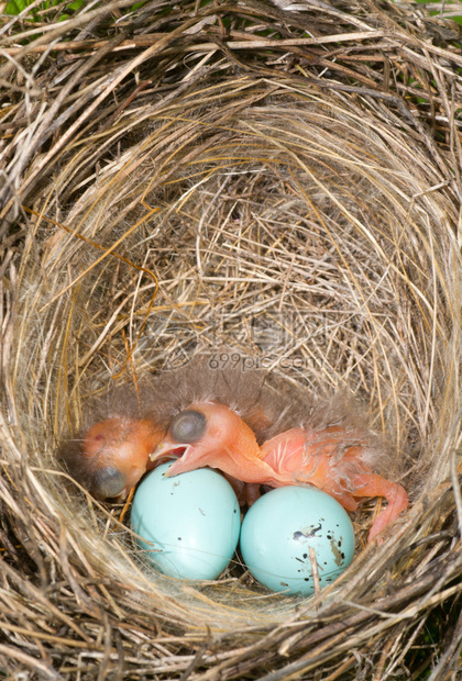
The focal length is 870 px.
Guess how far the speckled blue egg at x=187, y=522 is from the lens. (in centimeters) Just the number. 12.7
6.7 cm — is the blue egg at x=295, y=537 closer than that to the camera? no
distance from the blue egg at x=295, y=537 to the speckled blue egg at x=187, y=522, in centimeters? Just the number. 1.6
